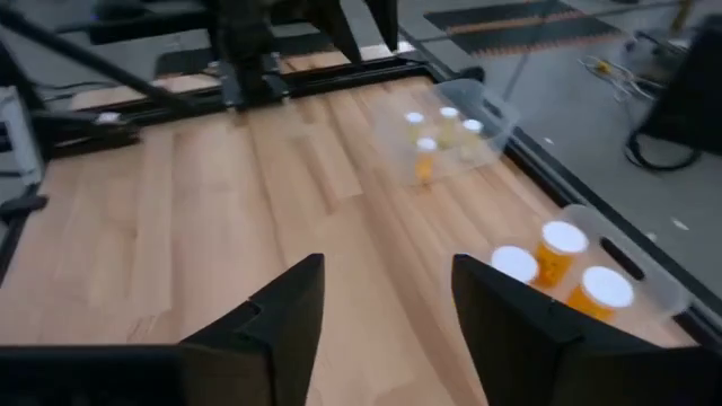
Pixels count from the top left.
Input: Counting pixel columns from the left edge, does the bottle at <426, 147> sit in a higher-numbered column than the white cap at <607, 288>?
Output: no
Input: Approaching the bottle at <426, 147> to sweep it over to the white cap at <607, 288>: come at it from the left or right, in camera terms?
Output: left
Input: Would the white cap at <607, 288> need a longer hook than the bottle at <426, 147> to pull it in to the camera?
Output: no
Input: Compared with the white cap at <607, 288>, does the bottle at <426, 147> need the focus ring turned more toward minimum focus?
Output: no
